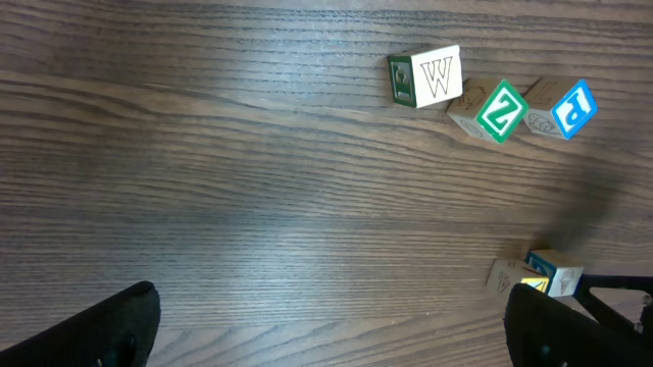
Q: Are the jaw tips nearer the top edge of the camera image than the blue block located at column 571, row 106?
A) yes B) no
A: B) no
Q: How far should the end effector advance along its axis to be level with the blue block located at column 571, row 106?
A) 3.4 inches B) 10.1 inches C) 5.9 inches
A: C) 5.9 inches
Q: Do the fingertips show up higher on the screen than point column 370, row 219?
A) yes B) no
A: B) no
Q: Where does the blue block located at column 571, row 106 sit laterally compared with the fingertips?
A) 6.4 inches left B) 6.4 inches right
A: B) 6.4 inches right
